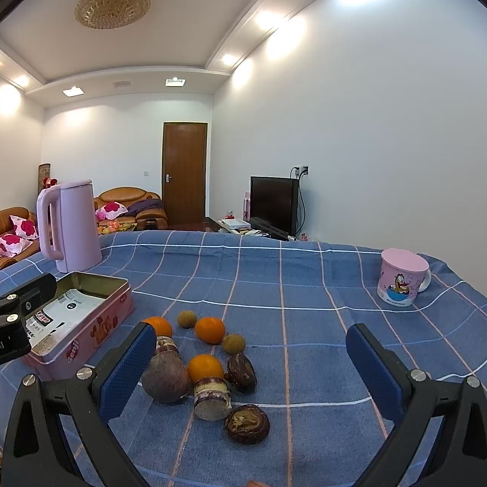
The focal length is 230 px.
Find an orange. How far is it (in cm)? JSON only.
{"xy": [209, 328], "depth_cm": 26.8}
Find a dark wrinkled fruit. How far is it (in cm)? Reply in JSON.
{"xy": [246, 423], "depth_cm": 14.9}
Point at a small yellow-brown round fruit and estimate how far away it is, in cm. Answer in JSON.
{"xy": [186, 318], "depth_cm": 29.5}
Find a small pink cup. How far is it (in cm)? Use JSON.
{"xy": [404, 278], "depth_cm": 33.7}
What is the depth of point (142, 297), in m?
0.362
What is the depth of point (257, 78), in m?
2.140
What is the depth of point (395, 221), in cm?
103.1
